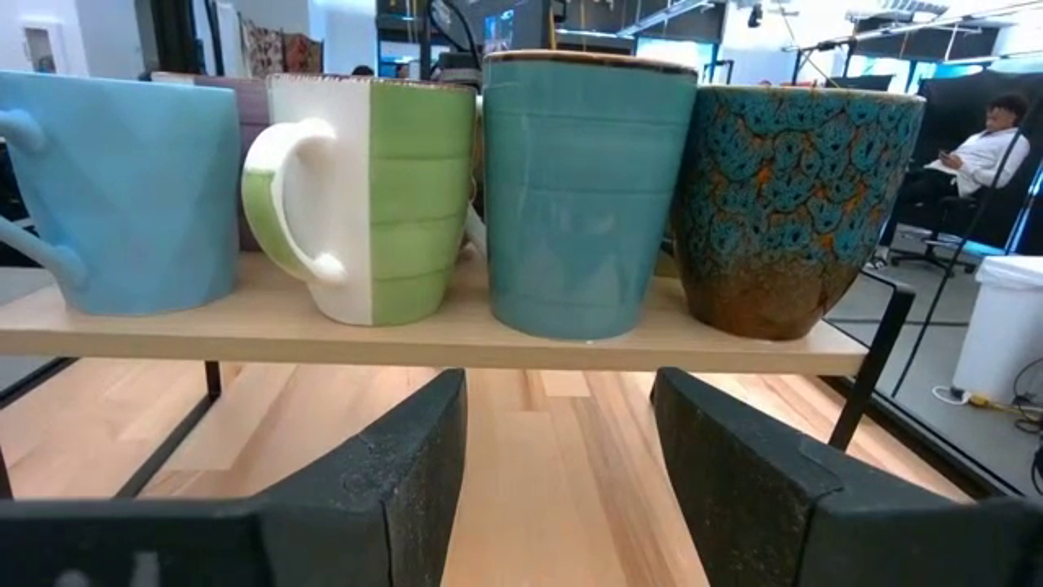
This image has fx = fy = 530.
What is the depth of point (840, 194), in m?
0.21
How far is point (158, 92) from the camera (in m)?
0.20
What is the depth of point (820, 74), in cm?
412.0
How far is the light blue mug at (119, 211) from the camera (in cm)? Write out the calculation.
Actual size ≈ 9.7 cm
Endpoints: (119, 82), (119, 313)
Size in the image = 313 − 82 = 231 px
Distance = focal length × actual size / size in the image = 530 × 9.7 / 231 = 22.3 cm
